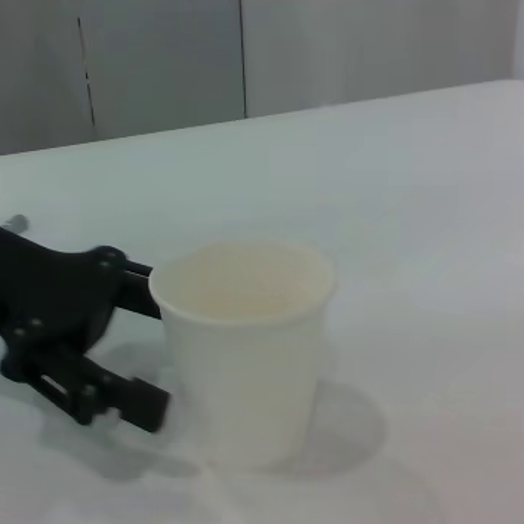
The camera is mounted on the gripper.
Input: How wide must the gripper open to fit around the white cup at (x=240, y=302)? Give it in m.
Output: 0.062 m.
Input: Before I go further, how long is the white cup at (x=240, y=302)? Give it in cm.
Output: 9.7 cm.
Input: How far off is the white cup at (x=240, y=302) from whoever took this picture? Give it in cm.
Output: 39.1 cm.
